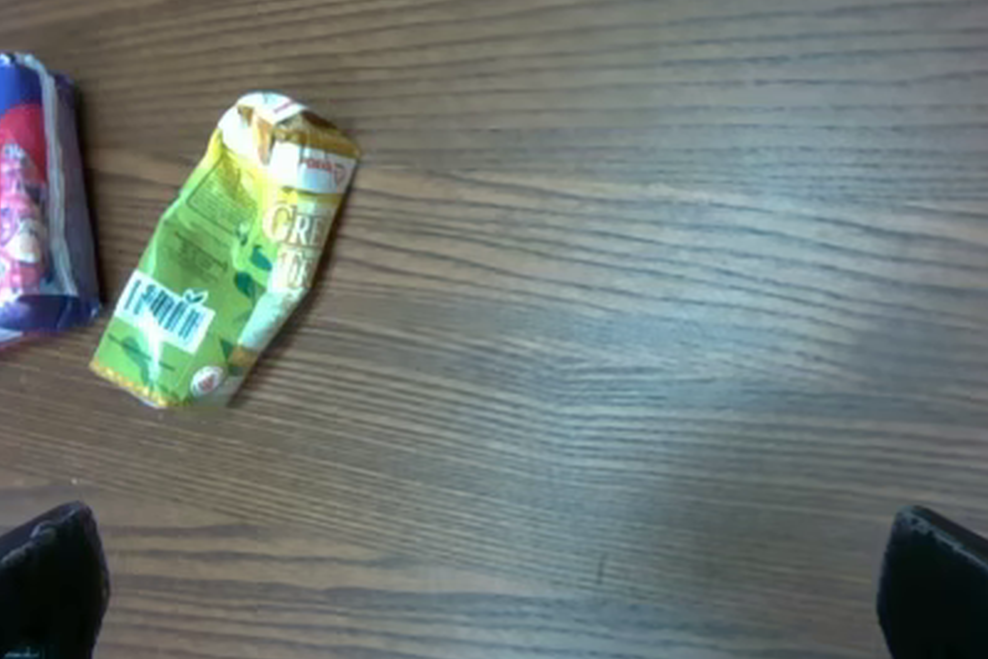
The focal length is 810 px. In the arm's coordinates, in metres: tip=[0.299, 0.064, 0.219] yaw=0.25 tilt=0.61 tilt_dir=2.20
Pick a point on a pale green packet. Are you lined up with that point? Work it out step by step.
Pale green packet: at (224, 278)
Going straight down, the gripper lands at: (639, 416)
Offset right in the picture ≈ -0.164 m
Offset up in the picture ≈ 0.055 m
Picture right, in the arm's axes = (cos(yaw), sin(yaw)) = (cos(0.25), sin(0.25)) = (0.969, 0.247)
Picture up, in the arm's axes = (-sin(yaw), cos(yaw)) = (-0.247, 0.969)
Move = offset right * picture right + offset up * picture up = -0.164 * (0.969, 0.247) + 0.055 * (-0.247, 0.969) = (-0.173, 0.013) m
Goal = tip + move = (0.299, 0.064) + (-0.173, 0.013) = (0.126, 0.077) m
Length of the move = sqrt((-0.173)^2 + 0.013^2) = 0.173 m
Lined up (within 0.02 m)? 0.173 >= 0.02, so no
